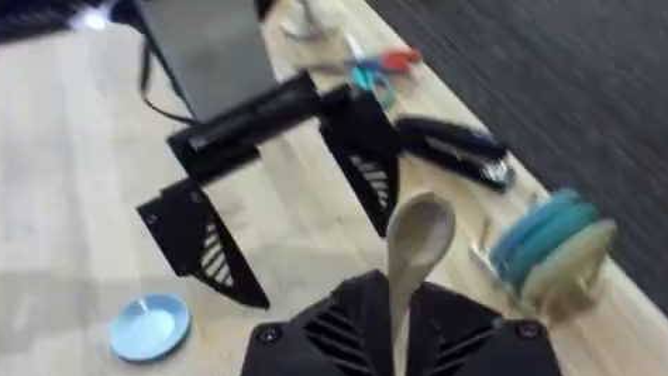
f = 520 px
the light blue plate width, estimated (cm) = 8.2
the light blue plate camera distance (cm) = 52.9
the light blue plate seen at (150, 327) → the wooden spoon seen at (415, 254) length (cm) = 42.5
